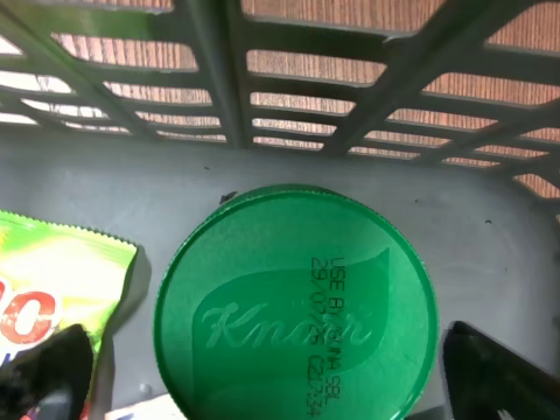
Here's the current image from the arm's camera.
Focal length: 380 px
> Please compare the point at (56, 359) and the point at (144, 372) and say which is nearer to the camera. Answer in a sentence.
Of the point at (56, 359) and the point at (144, 372), the lower depth value goes to the point at (56, 359).
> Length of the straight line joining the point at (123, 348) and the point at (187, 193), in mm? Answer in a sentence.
The direct distance between the point at (123, 348) and the point at (187, 193) works out to 77 millimeters.
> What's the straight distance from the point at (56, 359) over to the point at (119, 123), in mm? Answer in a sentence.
Going straight from the point at (56, 359) to the point at (119, 123) covers 80 millimeters.
